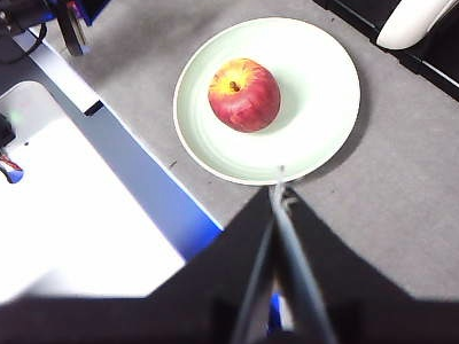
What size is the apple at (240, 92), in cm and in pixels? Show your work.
Real size ≈ 7.3 cm
Edge pixels: (215, 76), (275, 116)
Size in the image = √((275 - 215)² + (116 - 76)²) = 72 px
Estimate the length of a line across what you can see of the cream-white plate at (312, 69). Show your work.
Real size ≈ 19.7 cm
Edge pixels: (173, 100), (358, 100)
Size in the image = 358 - 173 = 185 px
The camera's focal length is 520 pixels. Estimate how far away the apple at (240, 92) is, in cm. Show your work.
Distance = focal length · real size / size in the image = 520 · 7.3 / 72 = 52.7 cm
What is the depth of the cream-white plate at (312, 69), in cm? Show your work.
Distance = focal length · real size / size in the image = 520 · 19.7 / 185 = 55.4 cm
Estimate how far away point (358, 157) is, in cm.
52.5
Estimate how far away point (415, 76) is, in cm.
55.8
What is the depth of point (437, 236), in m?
0.477
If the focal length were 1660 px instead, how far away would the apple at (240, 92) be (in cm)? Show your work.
Distance = focal length · real size / size in the image = 1660 · 7.3 / 72 = 168.3 cm
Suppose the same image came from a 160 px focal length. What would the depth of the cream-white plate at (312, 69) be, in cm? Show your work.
Distance = focal length · real size / size in the image = 160 · 19.7 / 185 = 17.0 cm
